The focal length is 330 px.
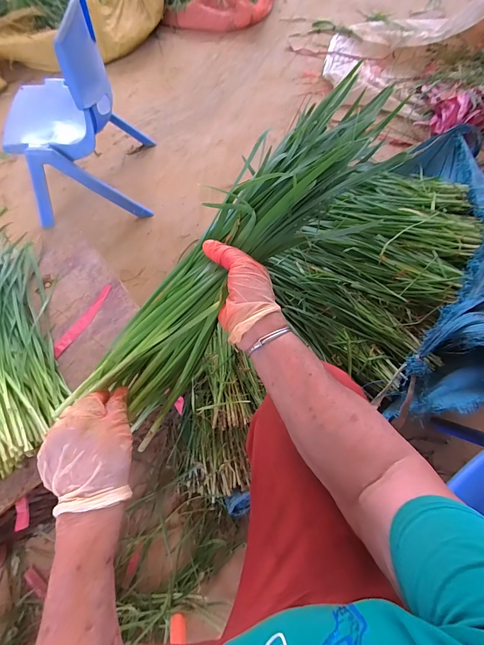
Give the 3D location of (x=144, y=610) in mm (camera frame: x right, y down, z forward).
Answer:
(-189, 557, 629)

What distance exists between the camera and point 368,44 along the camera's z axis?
1372 millimetres

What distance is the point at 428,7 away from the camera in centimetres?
152.4

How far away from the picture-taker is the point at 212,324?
0.395 meters

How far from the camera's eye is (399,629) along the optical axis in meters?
0.210

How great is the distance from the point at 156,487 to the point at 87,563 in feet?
1.571

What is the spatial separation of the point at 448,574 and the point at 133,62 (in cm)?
184.8

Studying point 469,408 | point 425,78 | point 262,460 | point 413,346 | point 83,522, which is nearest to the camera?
point 83,522

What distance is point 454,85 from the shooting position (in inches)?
46.93

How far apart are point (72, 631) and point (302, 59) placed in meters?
1.778

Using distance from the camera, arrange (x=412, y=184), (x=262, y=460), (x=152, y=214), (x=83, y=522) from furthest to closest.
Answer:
(x=152, y=214) → (x=412, y=184) → (x=262, y=460) → (x=83, y=522)

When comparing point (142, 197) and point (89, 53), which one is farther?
point (142, 197)

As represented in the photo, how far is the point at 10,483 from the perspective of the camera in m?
0.475

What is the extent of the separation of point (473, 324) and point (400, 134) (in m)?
0.863

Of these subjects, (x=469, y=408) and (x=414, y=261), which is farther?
(x=414, y=261)

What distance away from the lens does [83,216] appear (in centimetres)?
104.4

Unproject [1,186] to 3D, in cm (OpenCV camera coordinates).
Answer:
(-83.4, -47.3, 113.0)

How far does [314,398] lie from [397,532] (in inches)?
4.98

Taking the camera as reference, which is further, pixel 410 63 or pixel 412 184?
pixel 410 63

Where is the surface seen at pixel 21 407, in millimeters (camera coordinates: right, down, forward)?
(-319, 123, 470)

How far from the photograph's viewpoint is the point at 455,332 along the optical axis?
634mm

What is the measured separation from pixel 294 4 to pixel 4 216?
1644 mm

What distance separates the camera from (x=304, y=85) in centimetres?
128.4
